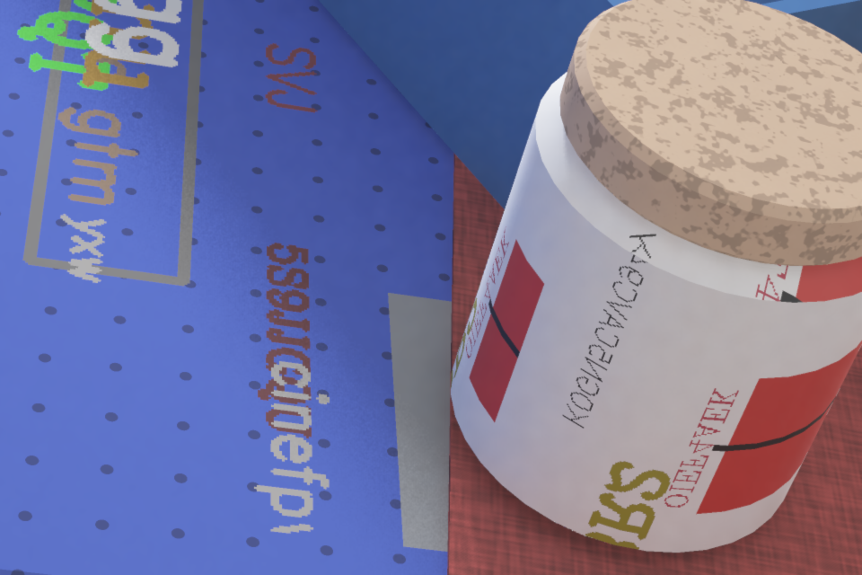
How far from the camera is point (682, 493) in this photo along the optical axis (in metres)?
0.45

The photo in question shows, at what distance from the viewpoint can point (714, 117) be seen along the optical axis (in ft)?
1.37

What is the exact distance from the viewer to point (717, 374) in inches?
16.60

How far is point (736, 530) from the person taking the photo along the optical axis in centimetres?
46.2

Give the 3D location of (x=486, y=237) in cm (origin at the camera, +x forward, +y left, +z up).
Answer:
(53.8, -1.4, 1.3)

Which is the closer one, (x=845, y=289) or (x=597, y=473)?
(x=845, y=289)

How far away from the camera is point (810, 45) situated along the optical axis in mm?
448

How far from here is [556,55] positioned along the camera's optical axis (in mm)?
516

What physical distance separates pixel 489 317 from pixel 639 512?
5.4cm

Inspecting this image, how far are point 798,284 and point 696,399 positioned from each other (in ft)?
0.11

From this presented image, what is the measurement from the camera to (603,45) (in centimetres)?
42.8

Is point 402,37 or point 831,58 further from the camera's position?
point 402,37

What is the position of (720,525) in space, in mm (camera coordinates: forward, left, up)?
(457, -64, -53)

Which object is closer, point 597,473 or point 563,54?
point 597,473

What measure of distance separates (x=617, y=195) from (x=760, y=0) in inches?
10.52

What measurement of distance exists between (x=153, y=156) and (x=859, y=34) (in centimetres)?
18.7

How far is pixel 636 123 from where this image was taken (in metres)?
0.41
